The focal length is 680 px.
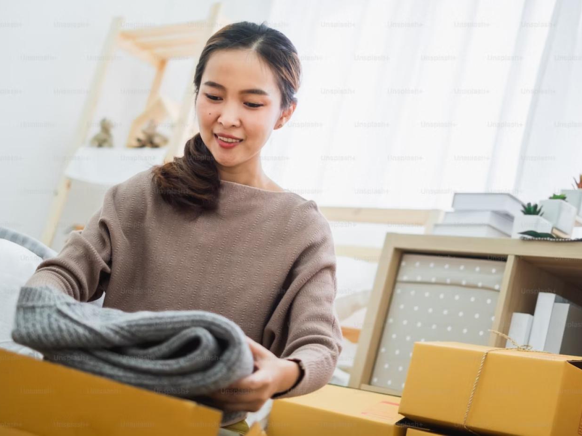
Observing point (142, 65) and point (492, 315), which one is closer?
point (492, 315)

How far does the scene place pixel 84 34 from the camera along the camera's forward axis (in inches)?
111

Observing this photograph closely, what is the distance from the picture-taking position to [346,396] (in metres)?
1.17

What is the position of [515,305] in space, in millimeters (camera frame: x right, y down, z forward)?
(428, 167, 1290)

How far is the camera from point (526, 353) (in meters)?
0.95

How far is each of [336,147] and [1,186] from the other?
1.28 metres

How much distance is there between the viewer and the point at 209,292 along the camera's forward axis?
3.00 ft

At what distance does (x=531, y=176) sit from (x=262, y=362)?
146 centimetres

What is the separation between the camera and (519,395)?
0.89 m

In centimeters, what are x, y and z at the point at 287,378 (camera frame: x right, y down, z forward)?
(0, 16, 69)

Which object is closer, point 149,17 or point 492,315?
point 492,315

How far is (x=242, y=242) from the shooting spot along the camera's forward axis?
0.95m

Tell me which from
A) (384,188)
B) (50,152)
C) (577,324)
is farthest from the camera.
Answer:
(50,152)

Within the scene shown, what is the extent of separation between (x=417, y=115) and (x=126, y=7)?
142cm

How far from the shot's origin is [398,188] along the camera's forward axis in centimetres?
227

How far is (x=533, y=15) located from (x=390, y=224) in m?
0.77

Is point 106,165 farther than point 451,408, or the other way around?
point 106,165

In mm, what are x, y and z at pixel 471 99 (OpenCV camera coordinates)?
(575, -376, 2153)

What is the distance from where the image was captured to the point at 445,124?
7.18ft

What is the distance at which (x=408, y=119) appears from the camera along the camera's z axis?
231cm

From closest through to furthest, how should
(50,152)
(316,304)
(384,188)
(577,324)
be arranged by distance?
(316,304)
(577,324)
(384,188)
(50,152)

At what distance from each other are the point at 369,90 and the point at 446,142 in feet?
1.41

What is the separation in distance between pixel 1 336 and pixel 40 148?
6.09 feet
